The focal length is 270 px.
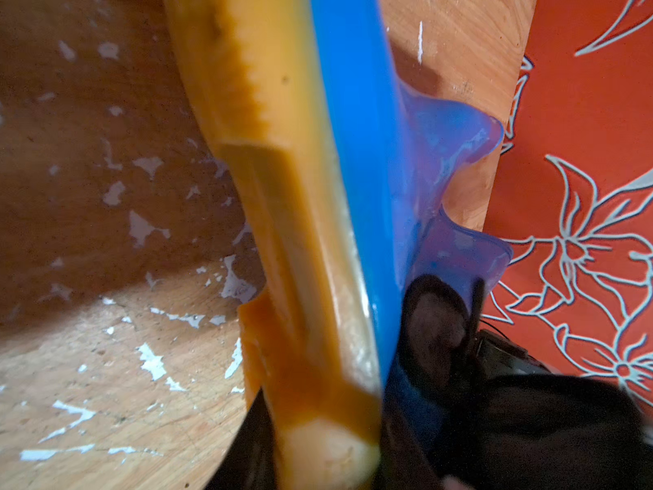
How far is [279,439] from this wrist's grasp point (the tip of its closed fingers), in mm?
28

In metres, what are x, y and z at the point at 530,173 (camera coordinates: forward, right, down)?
(0.556, 0.411, -0.135)

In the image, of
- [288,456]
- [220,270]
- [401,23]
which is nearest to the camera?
[288,456]

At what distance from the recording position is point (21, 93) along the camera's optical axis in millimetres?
76

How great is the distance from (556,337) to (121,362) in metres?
0.755

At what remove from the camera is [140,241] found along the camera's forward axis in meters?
0.108

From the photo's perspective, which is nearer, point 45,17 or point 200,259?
point 45,17

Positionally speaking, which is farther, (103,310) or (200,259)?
(200,259)

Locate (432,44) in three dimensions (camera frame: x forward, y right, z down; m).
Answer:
(0.233, 0.091, -0.162)

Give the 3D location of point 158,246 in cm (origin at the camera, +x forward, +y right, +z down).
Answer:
(11.4, -7.0, 0.0)

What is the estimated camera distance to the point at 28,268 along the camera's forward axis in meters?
0.087

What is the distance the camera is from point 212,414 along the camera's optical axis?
0.525 ft

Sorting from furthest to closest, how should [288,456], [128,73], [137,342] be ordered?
[137,342], [128,73], [288,456]

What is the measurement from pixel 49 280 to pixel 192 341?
0.206 ft

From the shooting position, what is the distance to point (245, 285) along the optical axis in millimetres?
152

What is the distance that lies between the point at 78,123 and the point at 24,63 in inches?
0.66

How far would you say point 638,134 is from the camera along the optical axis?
0.452 meters

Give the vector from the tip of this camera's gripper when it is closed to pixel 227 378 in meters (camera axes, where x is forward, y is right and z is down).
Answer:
(0.064, -0.057, 0.024)

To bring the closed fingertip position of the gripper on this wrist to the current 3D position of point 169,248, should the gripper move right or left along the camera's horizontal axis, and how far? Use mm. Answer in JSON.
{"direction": "left", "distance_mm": 66}

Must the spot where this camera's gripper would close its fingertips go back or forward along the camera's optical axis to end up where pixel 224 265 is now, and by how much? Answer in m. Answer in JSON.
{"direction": "forward", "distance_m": 0.043}

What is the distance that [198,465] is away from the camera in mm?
162

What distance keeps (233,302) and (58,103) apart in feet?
0.335

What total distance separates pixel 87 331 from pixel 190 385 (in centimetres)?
5.9

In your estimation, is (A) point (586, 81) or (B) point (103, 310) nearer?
(B) point (103, 310)

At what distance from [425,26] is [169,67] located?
209 millimetres

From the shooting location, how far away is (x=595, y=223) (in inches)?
20.10

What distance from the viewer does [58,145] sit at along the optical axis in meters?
0.084
